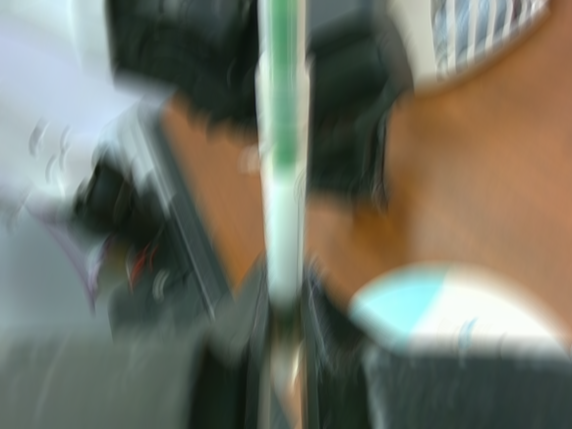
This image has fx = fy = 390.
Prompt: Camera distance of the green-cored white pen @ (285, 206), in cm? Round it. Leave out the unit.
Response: 9

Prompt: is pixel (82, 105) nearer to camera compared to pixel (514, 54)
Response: no

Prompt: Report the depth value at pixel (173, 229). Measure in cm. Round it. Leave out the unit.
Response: 52

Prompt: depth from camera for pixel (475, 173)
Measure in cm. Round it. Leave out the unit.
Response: 39

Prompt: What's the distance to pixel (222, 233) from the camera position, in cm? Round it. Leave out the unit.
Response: 49

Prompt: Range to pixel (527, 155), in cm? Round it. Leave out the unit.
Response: 37

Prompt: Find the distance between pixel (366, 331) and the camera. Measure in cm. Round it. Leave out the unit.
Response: 8

